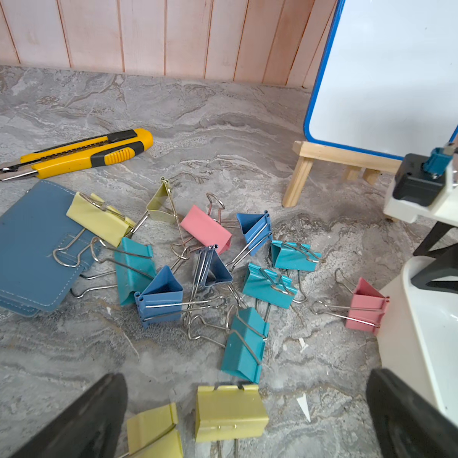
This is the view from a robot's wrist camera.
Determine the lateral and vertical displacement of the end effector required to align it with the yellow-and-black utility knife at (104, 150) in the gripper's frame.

15.7 centimeters left; 3.8 centimeters up.

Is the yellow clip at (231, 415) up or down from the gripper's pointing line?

Down.

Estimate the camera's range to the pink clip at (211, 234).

25.8 centimeters.

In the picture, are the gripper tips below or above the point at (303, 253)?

Below.

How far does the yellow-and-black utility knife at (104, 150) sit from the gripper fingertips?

28.1 centimeters.

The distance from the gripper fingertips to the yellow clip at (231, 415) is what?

11.4 centimeters.

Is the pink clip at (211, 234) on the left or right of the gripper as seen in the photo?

Left.

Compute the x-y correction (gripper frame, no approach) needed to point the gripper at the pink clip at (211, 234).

3.5 centimeters left; 2.9 centimeters down.

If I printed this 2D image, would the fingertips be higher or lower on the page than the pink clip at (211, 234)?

Lower.

